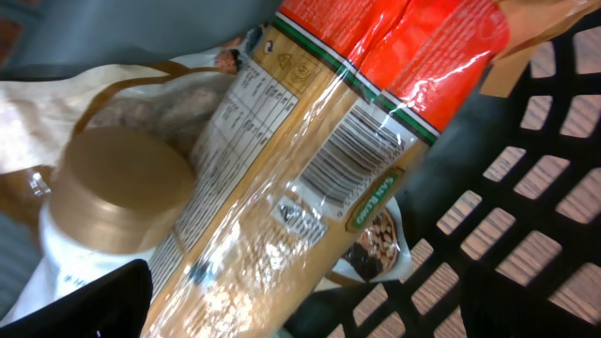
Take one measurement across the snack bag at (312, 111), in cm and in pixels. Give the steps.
Physical span ≈ 7.2 cm
Edge pixels: (255, 54), (393, 191)
Span in the image = √((393 - 255)² + (191 - 54)²) = 194 px
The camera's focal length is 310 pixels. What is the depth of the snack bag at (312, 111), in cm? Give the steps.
Distance = focal length · physical span / span in the image = 310 · 7.2 / 194 = 11.5 cm
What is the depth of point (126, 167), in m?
0.113
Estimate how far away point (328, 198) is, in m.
0.112
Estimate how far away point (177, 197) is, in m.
0.117
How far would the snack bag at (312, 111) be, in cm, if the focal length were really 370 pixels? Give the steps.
Distance = focal length · physical span / span in the image = 370 · 7.2 / 194 = 13.7 cm
